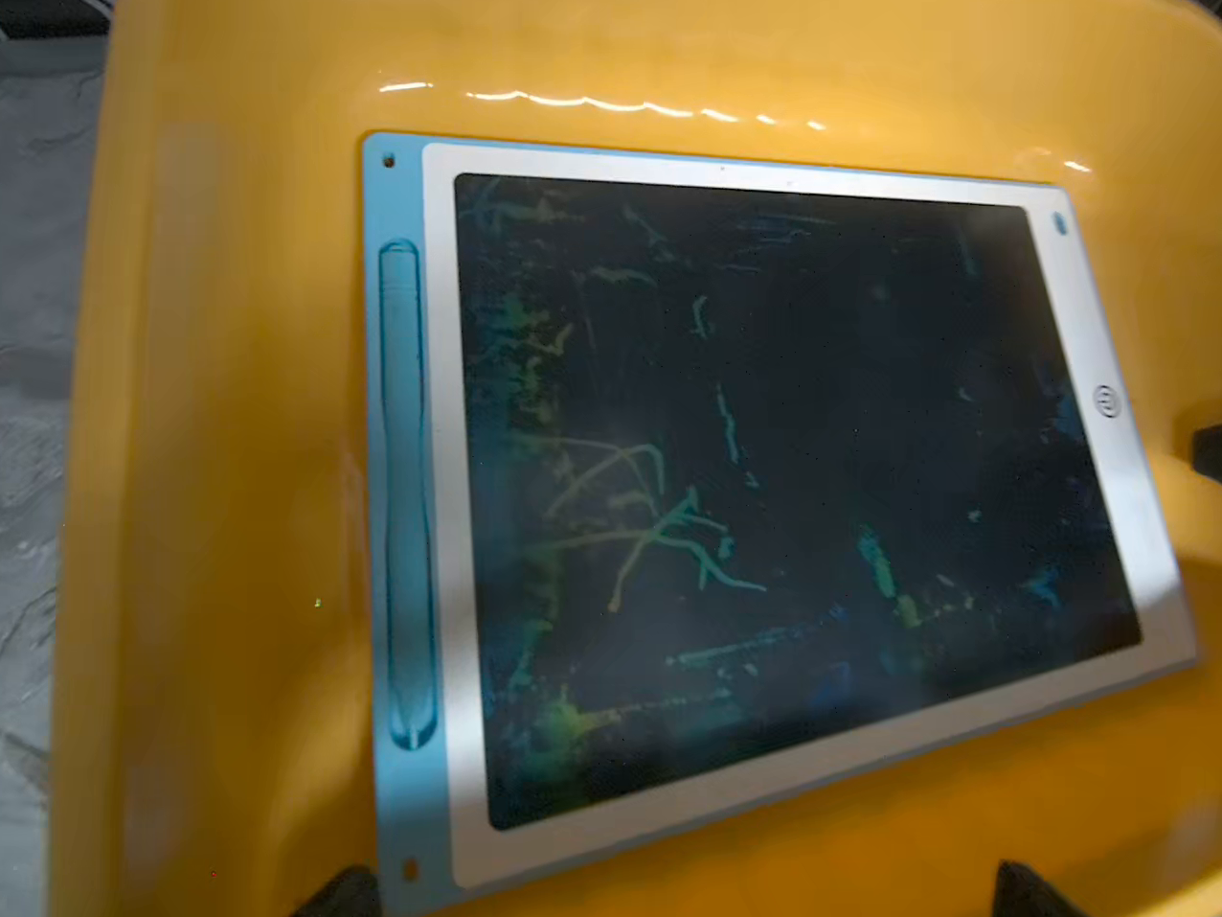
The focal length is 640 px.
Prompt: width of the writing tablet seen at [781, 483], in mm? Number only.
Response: 201

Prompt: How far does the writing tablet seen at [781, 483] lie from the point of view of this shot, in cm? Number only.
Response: 20.7

